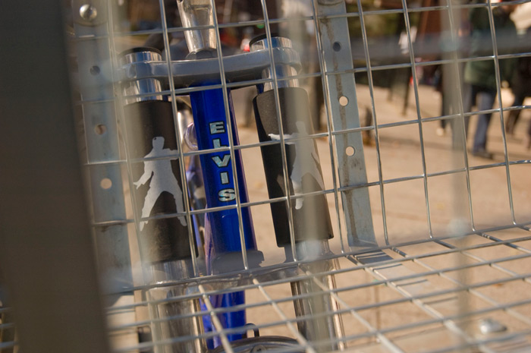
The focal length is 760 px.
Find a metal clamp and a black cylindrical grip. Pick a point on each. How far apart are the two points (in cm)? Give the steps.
Metal clamp: pixel (211, 67), depth ≈ 72.9 cm
Black cylindrical grip: pixel (156, 181), depth ≈ 70.2 cm
Gap across the image ≈ 11.8 cm
Depth gap = 72.9 - 70.2 = 2.7 cm
Total distance = √(gap across the image² + depth gap²) = √(11.8² + 2.7²) = 12.1 cm
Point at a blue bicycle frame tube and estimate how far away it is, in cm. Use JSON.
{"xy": [221, 196], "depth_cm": 74.4}
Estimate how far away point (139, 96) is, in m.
0.71
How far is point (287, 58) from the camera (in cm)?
73.6
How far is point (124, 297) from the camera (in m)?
0.67
